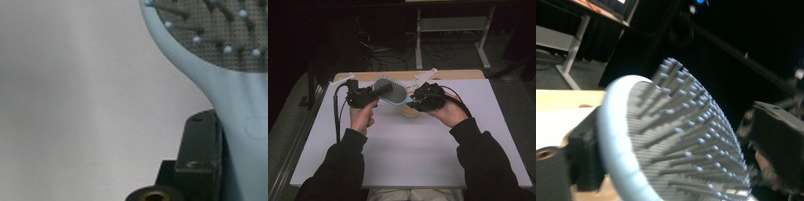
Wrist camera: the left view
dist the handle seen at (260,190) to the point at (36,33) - 11.0 inches
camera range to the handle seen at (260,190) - 3.2 inches
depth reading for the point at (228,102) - 3.4 inches
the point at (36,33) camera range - 13.0 inches
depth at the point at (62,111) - 11.7 inches
